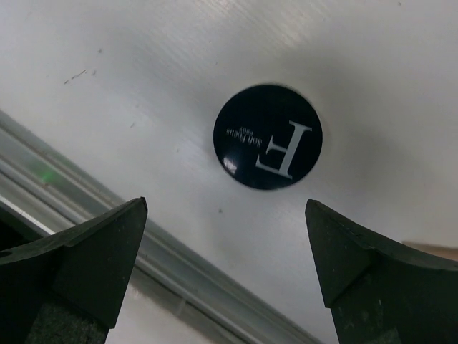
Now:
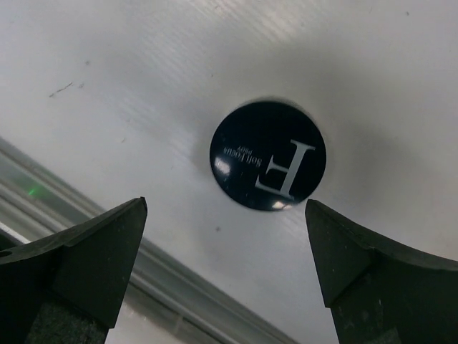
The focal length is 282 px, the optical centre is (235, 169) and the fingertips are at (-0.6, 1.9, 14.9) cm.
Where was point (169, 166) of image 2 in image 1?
[175, 149]
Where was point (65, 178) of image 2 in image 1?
[77, 163]
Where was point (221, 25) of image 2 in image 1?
[226, 15]
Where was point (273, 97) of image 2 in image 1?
[273, 82]
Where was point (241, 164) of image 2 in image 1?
[243, 145]
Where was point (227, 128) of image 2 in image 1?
[230, 110]
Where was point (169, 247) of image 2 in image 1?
[173, 230]
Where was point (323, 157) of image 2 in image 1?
[319, 137]
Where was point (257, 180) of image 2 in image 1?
[258, 160]
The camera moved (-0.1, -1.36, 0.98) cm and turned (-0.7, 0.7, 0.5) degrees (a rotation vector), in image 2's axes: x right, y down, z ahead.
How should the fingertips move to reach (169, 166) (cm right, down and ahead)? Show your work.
Match in image 1: (175, 149)
Lens distortion: small
Without the rotation = (175, 149) rotated by (0.7, -0.7, -0.5) degrees = (171, 146)
Disparity in y = 146 − 166 = -20 px
Pixels from centre = 146 − 169 = -23 px
Depth = (focal length × move down − pixels from centre × move ahead) ÷ disparity = (282 × (-1.36) − (-23) × 0.98) ÷ (-20) = (-383.52 − (-22.54)) ÷ (-20) = -360.98 ÷ (-20) = 18.0 cm
Right of the camera = (x − centre x) × depth ÷ focal length = (169 − 235) × 18.0 ÷ 282 = -4.2 cm
Down from the camera = (y − centre y) × depth ÷ focal length = (166 − 169) × 18.0 ÷ 282 = -0.2 cm
Offset = (right, down, depth) − fingertips = (-4.2, -0.2, 18.0) − (-0.6, 1.9, 14.9) = (-3.6, -2.1, 3.1) cm
Between the fingers? no
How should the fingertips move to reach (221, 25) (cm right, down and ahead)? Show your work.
Match in image 1: (226, 15)
Lens distortion: small
Without the rotation = (226, 15) rotated by (0.7, -0.7, -0.5) degrees = (221, 11)
Disparity in y = 11 − 25 = -14 px
Pixels from centre = 11 − 169 = -158 px
Depth = (focal length × move down − pixels from centre × move ahead) ÷ disparity = (282 × (-1.36) − (-158) × 0.98) ÷ (-14) = (-383.52 − (-154.84)) ÷ (-14) = -228.68 ÷ (-14) = 16.3 cm
Right of the camera = (x − centre x) × depth ÷ focal length = (221 − 235) × 16.3 ÷ 282 = -0.8 cm
Down from the camera = (y − centre y) × depth ÷ focal length = (25 − 169) × 16.3 ÷ 282 = -8.3 cm
Offset = (right, down, depth) − fingertips = (-0.8, -8.3, 16.3) − (-0.6, 1.9, 14.9) = (-0.2, -10.2, 1.4) cm
Between the fingers? no
